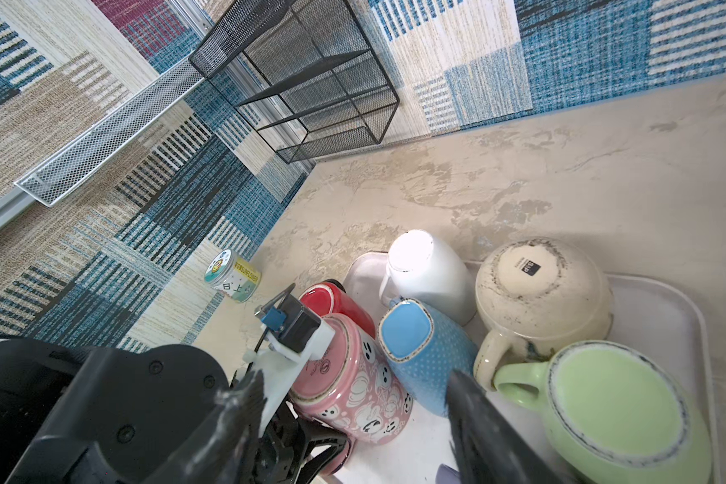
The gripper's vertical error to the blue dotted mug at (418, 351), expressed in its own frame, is 9.6 cm down.
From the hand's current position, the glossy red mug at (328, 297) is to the left.
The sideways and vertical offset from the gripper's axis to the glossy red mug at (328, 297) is 3.5 cm left and 13.3 cm down.
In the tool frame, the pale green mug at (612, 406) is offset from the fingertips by 13.7 cm right, 5.9 cm down and 3.4 cm forward.
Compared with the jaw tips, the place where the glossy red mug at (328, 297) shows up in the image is higher.
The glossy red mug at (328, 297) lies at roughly 34.2 cm from the camera.
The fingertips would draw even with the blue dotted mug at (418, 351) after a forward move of 10.1 cm.
